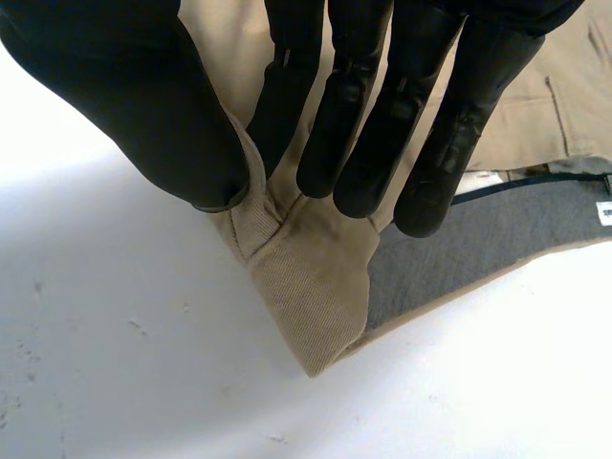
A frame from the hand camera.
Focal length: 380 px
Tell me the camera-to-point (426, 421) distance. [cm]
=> 18.1 centimeters
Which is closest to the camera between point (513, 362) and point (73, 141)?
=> Point (73, 141)
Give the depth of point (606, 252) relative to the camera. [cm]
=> 23.3 centimeters
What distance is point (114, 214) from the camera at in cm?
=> 17.1 centimeters
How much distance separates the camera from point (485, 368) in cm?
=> 19.4 centimeters
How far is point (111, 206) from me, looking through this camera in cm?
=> 17.1 centimeters
